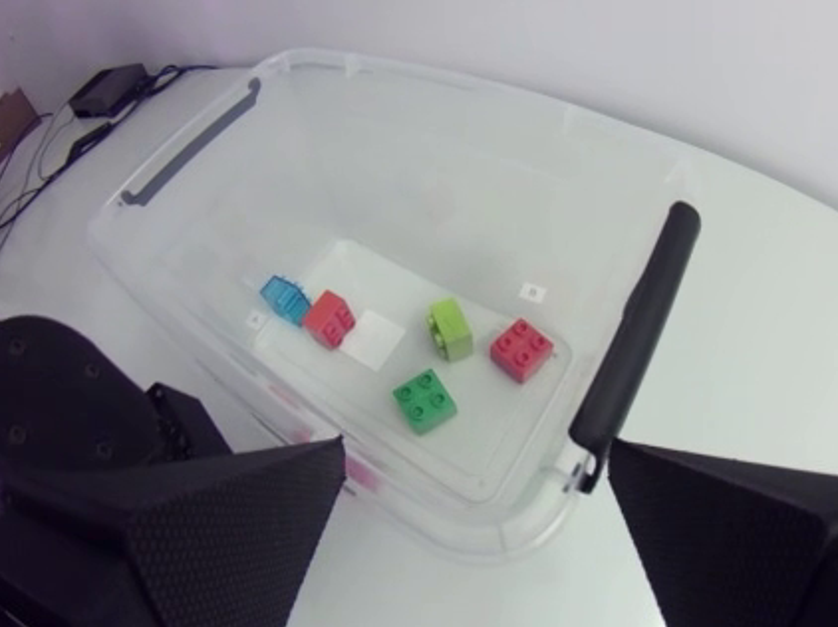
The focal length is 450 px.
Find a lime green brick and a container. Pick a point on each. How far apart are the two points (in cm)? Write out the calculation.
Lime green brick: pixel (449, 328), depth ~ 30.7 cm
Container: pixel (402, 185), depth ~ 30.2 cm
Offset across the image ~ 10.6 cm
Depth offset = 30.7 - 30.2 = 0.5 cm
Straight-line distance = sqrt(offset across the image**2 + depth offset**2) = sqrt(10.6**2 + 0.5**2) = 10.6 cm
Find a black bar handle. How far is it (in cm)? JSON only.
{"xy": [616, 379], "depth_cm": 13.0}
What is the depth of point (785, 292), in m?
0.351
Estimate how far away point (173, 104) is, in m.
0.558
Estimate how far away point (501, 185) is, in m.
0.262
